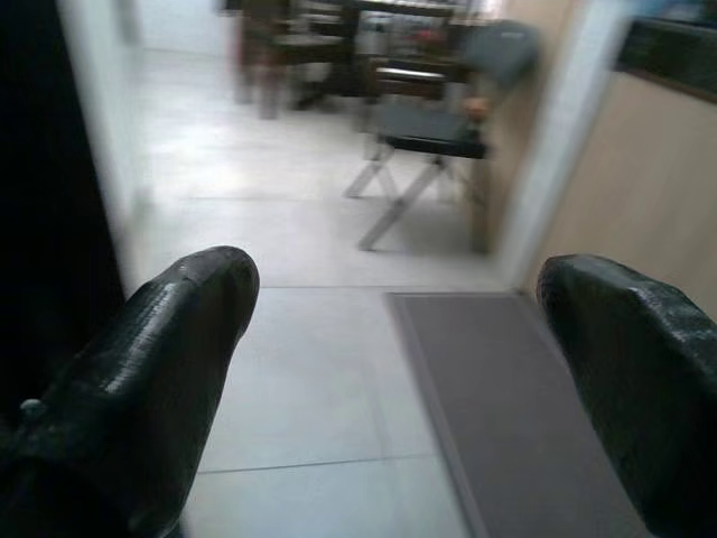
[INFO] range to point x=696, y=70: 0.857 m
[INFO] sensor-to-point x=624, y=291 distance: 0.075 m
[INFO] camera distance point x=210, y=402 minus point x=141, y=360: 0.021 m
[INFO] point x=598, y=349 observed depth: 0.080 m
